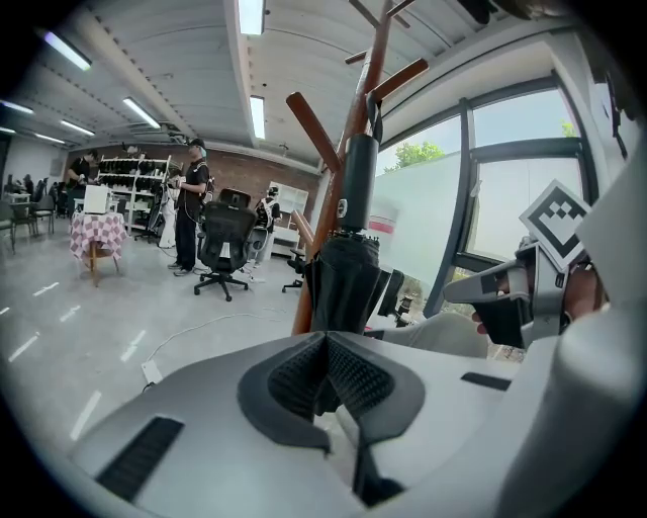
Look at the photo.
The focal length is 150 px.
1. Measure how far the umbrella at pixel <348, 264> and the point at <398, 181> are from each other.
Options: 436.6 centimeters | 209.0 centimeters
209.0 centimeters
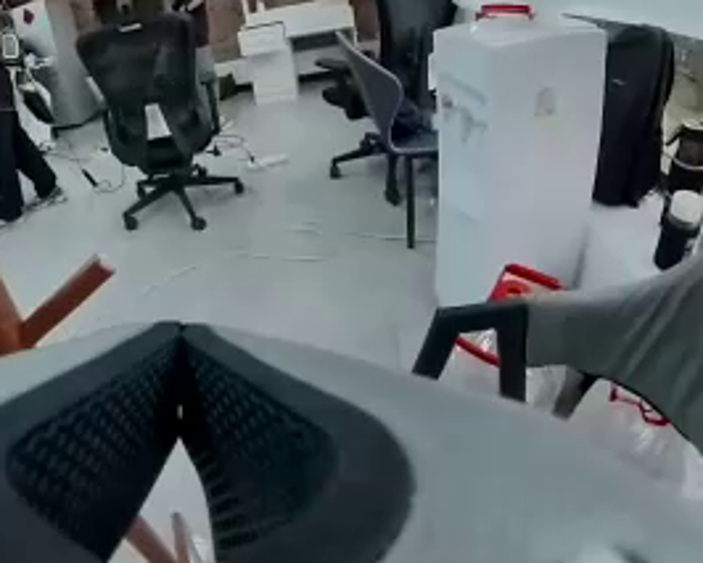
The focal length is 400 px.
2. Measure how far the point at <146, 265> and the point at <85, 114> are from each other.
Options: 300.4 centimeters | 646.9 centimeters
300.4 centimeters
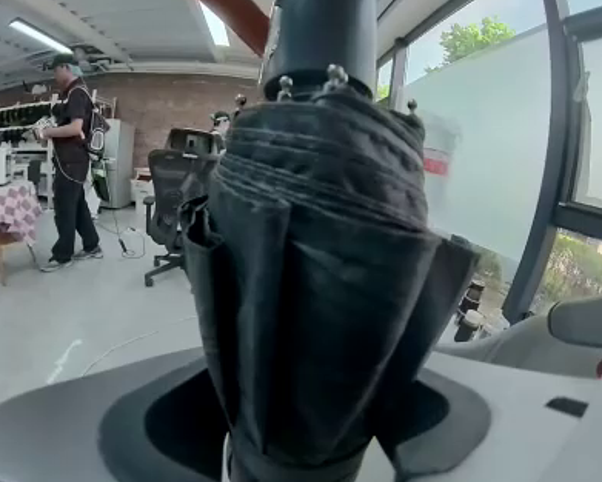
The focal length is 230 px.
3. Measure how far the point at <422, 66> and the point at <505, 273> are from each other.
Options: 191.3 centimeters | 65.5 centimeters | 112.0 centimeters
191.3 centimeters
